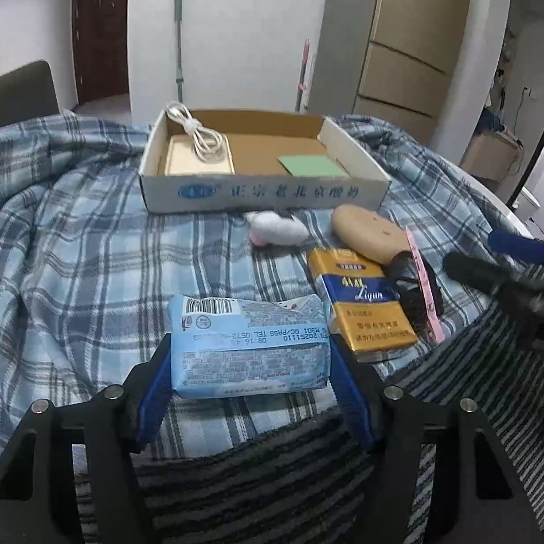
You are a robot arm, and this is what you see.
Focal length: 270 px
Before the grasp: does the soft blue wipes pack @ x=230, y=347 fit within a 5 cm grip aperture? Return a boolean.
True
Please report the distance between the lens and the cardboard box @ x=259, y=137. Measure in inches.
About 14.1 in.
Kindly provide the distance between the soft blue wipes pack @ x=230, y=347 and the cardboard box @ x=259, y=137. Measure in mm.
About 338 mm.
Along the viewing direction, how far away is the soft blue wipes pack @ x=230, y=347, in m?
About 0.100 m.
